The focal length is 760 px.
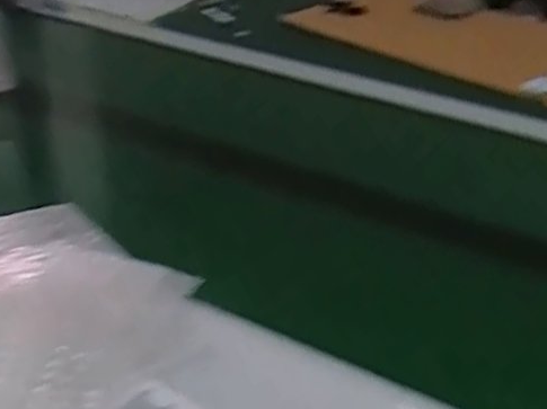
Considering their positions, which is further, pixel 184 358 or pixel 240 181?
pixel 240 181

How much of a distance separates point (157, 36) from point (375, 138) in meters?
0.44

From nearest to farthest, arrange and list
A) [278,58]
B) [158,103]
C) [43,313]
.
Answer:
[43,313], [158,103], [278,58]

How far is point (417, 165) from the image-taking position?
0.70 meters

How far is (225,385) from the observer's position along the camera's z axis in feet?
1.53

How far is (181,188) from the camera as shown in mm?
879

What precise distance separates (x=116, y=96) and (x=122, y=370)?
494 millimetres

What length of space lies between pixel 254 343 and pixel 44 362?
14.4 centimetres

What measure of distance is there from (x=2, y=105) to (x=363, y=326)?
18.19 inches

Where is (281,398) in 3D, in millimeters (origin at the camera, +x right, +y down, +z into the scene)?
(5, 117, 463)

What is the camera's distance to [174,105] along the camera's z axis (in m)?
0.86

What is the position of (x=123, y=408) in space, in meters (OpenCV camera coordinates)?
(-0.088, 0.119, 0.446)

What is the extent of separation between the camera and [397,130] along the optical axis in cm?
69.1

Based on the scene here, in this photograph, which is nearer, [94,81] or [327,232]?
[327,232]

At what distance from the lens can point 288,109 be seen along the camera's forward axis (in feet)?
2.75

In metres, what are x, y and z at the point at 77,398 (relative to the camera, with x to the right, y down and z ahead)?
(-0.112, 0.111, 0.433)

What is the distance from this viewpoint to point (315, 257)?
62.8cm

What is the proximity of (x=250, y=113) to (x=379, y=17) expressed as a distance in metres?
0.36

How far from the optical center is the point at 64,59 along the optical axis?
0.94m

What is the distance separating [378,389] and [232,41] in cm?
63.7

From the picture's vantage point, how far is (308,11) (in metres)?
1.08

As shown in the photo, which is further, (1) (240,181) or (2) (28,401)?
(1) (240,181)

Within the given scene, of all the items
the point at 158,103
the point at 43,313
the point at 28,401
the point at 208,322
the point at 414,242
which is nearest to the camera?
the point at 28,401
